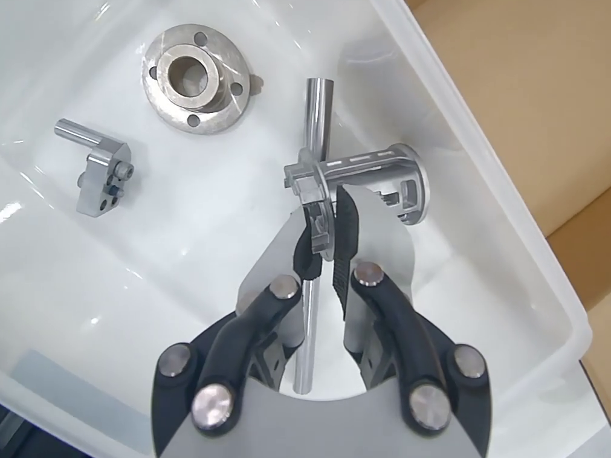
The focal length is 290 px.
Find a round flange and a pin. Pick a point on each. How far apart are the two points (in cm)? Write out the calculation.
Round flange: pixel (194, 79), depth ≈ 16.5 cm
Pin: pixel (102, 170), depth ≈ 15.6 cm
Gap across the image ≈ 7.1 cm
Depth gap = 16.5 − 15.6 = 0.9 cm
Straight-line distance = √(gap across the image² + depth gap²) = √(7.1² + 0.9²) = 7.2 cm
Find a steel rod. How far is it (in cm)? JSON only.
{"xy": [318, 118], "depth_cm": 15.8}
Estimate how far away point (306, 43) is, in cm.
16.8
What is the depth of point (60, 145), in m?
0.161
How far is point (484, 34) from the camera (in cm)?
19.8
